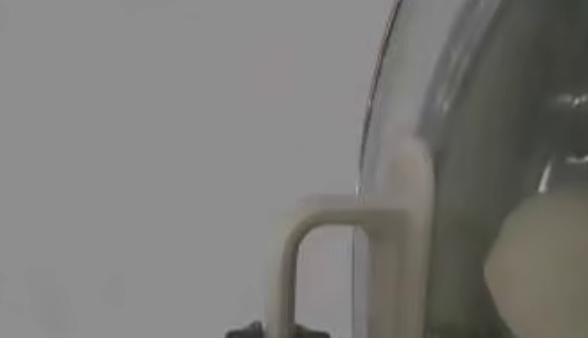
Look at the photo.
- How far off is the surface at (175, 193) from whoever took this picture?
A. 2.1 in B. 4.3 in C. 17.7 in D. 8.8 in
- C
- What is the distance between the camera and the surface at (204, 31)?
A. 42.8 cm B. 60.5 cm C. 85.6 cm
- A
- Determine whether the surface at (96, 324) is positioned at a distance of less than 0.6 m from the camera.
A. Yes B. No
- A
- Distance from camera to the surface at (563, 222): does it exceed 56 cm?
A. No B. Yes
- A
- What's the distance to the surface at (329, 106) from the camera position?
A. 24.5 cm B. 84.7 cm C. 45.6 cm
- C
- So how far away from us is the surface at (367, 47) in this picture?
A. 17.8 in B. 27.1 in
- A
